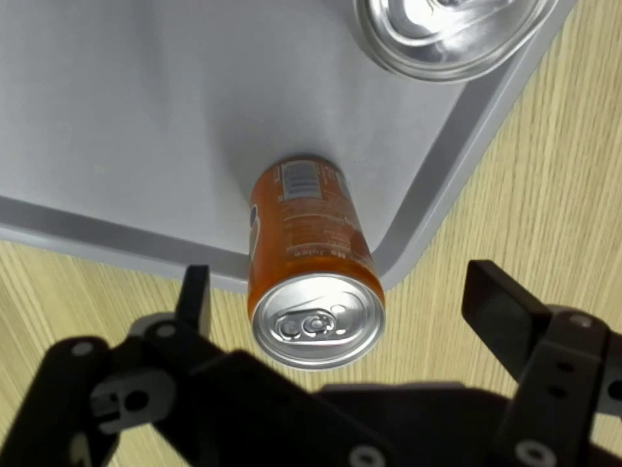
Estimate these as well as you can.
Looking at the picture, what's the actual width of the orange can located at (306, 227)? Round it. Spell it out.
Answer:
Five centimetres.
